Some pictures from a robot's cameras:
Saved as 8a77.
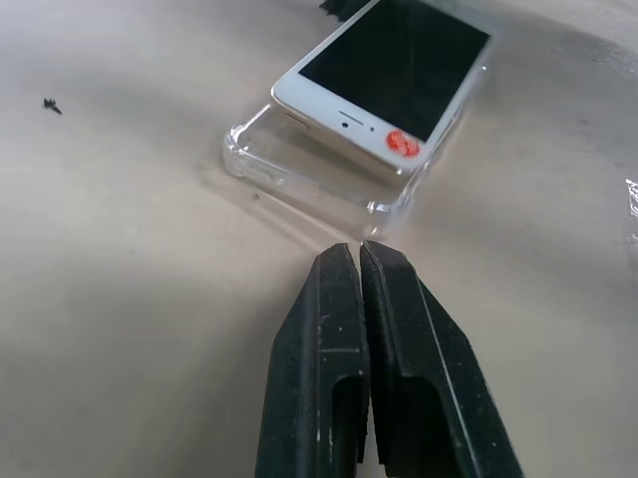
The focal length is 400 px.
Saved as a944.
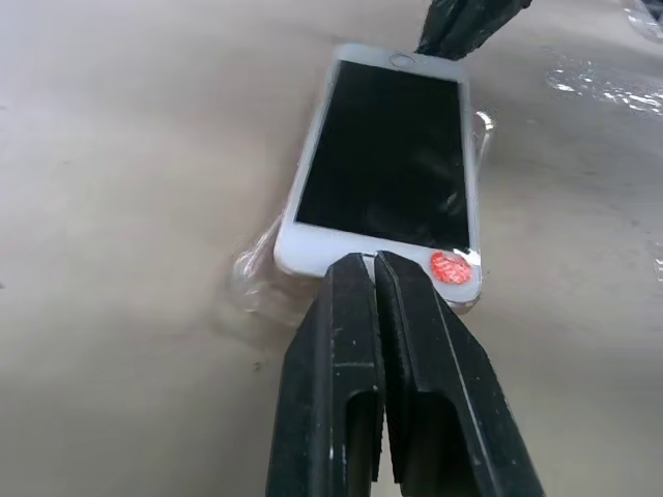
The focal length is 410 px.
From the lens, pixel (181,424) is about 0.087 m away.
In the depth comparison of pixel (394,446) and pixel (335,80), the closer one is pixel (394,446).
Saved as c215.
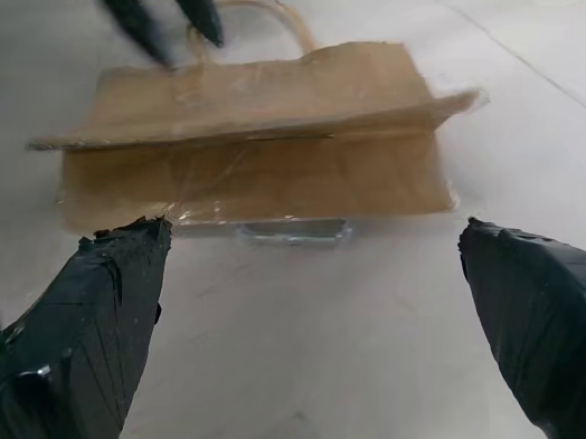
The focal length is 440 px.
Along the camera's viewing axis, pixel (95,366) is 0.063 m out.
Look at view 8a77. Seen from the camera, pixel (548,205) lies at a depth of 0.133 m.
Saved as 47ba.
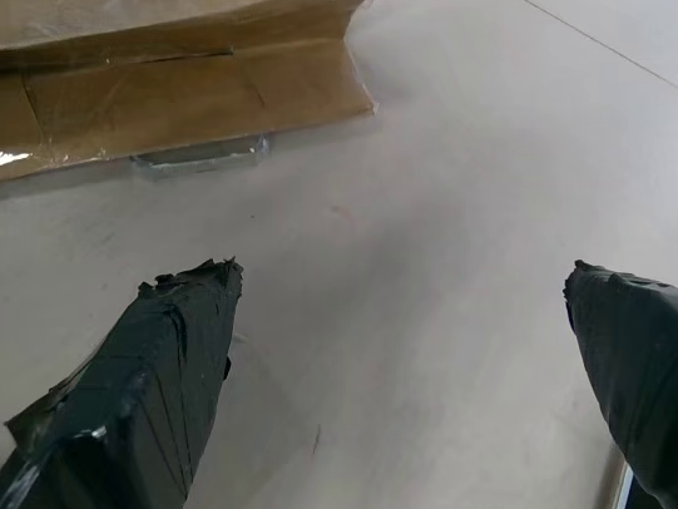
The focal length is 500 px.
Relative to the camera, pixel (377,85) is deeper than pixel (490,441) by 0.090 m.
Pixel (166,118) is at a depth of 0.214 m.
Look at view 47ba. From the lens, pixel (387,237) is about 0.201 m away.
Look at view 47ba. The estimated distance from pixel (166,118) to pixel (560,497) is 0.208 m.
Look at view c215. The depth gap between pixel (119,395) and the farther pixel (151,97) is 0.188 m.
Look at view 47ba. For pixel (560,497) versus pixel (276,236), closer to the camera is pixel (560,497).
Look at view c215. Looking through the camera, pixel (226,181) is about 0.236 m away.
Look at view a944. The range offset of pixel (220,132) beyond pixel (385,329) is 0.073 m.
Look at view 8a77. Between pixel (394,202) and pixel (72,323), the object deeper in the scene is pixel (394,202).
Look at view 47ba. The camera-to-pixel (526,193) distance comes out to 0.216 m.
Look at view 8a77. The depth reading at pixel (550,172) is 0.144 m.
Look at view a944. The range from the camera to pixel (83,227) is 0.113 m.
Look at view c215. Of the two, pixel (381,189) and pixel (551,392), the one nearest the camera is pixel (551,392).
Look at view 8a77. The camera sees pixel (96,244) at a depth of 0.099 m.
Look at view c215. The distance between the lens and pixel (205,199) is 0.230 m.
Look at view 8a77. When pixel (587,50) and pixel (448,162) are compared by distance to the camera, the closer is pixel (448,162).
